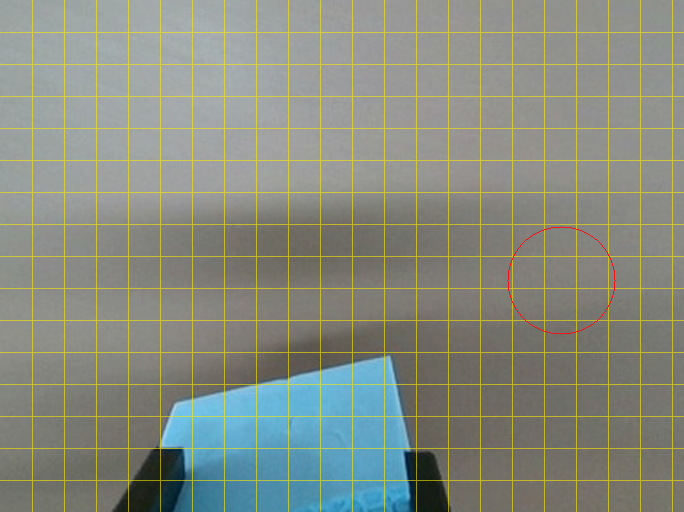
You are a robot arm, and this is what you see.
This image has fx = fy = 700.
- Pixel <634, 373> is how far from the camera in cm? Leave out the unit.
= 31.5
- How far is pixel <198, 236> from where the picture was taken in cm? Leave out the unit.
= 28.0
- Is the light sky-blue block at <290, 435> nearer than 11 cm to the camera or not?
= nope
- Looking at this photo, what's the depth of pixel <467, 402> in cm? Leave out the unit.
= 30.8
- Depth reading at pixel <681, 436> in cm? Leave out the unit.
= 32.4
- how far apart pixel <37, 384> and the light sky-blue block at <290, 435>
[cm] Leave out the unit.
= 16.3
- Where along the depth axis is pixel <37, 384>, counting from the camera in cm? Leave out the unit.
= 28.3
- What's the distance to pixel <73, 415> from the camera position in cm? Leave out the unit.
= 28.7
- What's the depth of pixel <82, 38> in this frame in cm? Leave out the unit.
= 26.1
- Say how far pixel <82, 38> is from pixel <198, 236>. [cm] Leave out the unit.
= 8.7
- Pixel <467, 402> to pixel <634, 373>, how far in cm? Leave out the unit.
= 7.7
